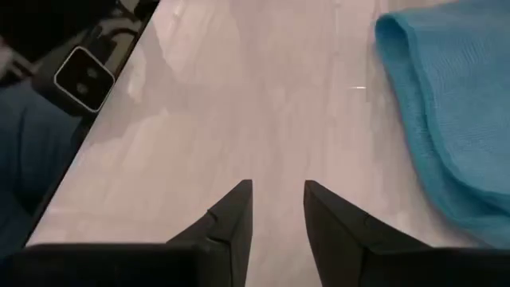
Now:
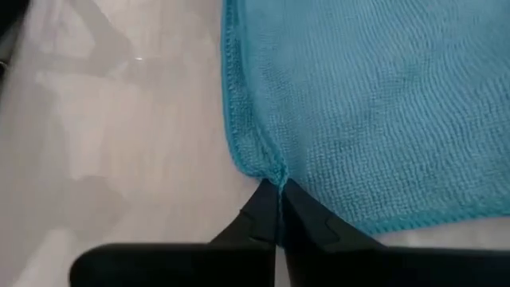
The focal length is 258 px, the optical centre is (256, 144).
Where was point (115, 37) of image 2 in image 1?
[206, 69]
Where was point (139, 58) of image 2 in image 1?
[225, 88]
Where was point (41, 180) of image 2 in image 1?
[129, 166]
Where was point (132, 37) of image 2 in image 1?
[221, 72]
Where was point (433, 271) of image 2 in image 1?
on the gripper
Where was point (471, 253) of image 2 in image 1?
on the gripper
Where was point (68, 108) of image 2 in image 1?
[160, 115]
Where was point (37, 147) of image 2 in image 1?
[130, 140]
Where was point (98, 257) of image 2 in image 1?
on the gripper
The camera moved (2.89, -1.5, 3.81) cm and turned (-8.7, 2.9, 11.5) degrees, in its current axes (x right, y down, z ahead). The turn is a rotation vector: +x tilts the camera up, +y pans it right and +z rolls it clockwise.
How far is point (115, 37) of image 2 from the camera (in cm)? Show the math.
Match in image 1: (206, 69)
Lens distortion: small
Without the rotation = (206, 69) rotated by (8.7, -2.9, -11.5) degrees = (170, 37)
Parallax in x = 170 − 115 = 55 px
Pixels from centre = 170 − 256 = -86 px
Depth = (focal length × move right − pixels from centre × move ahead) ÷ parallax = (258 × 2.89 − (-86) × 3.81) ÷ 55 = (745.62 − (-327.66)) ÷ 55 = 1073.28 ÷ 55 = 19.5 cm
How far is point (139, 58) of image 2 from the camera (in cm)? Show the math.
Match in image 1: (225, 88)
Lens distortion: small
Without the rotation = (225, 88) rotated by (8.7, -2.9, -11.5) degrees = (195, 54)
Parallax in x = 195 − 139 = 56 px
Pixels from centre = 195 − 256 = -61 px
Depth = (focal length × move right − pixels from centre × move ahead) ÷ parallax = (258 × 2.89 − (-61) × 3.81) ÷ 56 = (745.62 − (-232.41)) ÷ 56 = 978.03 ÷ 56 = 17.5 cm
